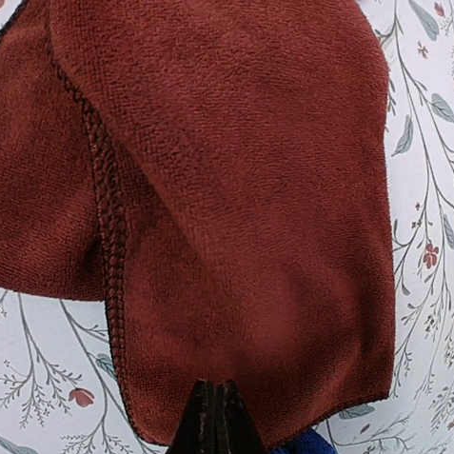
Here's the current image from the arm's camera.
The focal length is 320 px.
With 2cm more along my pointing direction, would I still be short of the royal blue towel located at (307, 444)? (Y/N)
N

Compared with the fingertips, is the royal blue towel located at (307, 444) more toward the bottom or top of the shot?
bottom

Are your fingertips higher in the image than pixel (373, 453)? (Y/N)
Y

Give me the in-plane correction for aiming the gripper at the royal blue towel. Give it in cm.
right by 4.6cm, then down by 6.5cm

